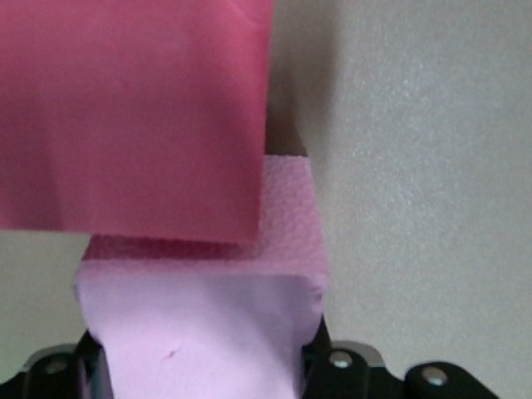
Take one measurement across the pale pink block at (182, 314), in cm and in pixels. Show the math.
Actual size ≈ 5.6 cm
Edge pixels: (90, 331), (324, 289)
Size in the image = √((324 - 90)² + (331 - 289)²) = 238 px
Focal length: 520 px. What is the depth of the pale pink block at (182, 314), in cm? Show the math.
Depth = focal length × actual size / size in the image = 520 × 5.6 / 238 = 12.2 cm
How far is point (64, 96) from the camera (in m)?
0.10
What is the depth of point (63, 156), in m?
0.10
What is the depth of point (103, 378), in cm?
12.3
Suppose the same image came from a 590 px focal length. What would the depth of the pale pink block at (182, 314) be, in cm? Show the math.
Depth = focal length × actual size / size in the image = 590 × 5.6 / 238 = 13.9 cm
